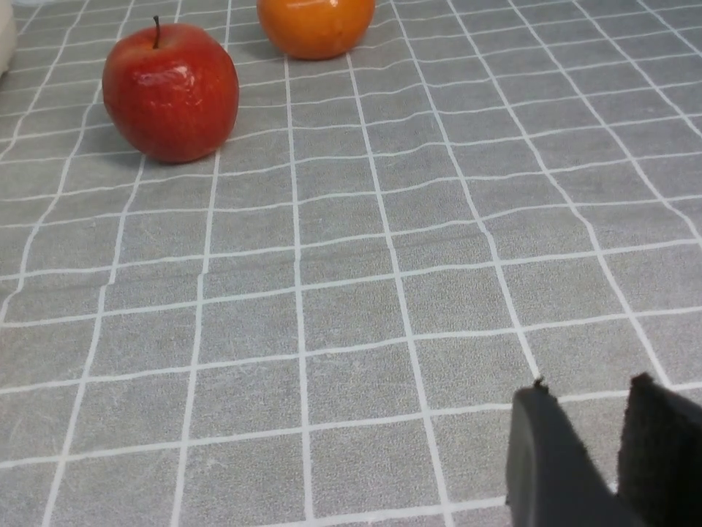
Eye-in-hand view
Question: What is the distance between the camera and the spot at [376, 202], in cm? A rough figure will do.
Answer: Approx. 37 cm

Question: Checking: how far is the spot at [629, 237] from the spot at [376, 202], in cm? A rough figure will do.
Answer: Approx. 13 cm

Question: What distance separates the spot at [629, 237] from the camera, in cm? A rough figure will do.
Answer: Approx. 33 cm

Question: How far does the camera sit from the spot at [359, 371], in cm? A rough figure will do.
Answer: Approx. 28 cm

